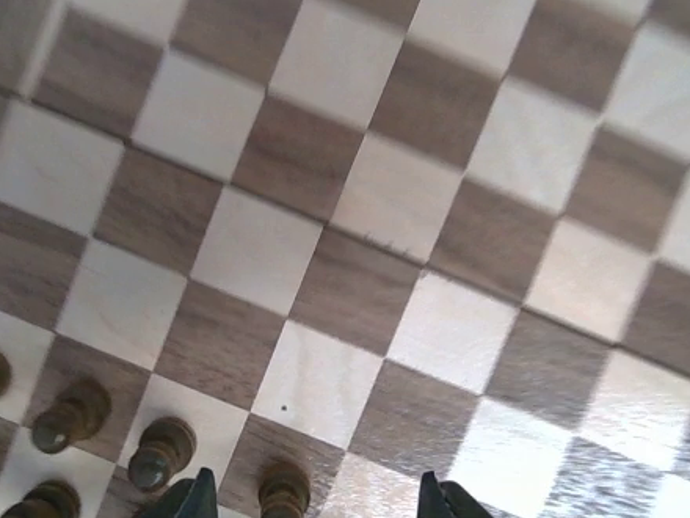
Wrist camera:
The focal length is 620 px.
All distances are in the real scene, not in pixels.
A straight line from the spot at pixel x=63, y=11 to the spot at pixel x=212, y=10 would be 42 mm long.
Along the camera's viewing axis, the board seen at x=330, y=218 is 177 mm out.
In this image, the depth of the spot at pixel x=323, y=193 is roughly 177 mm.
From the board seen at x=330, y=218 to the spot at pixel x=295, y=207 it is 10 mm.
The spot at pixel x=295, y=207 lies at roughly 177 mm from the camera.
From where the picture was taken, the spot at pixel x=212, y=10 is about 176 mm away.
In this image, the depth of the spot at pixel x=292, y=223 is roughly 177 mm.
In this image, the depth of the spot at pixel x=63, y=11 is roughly 174 mm.
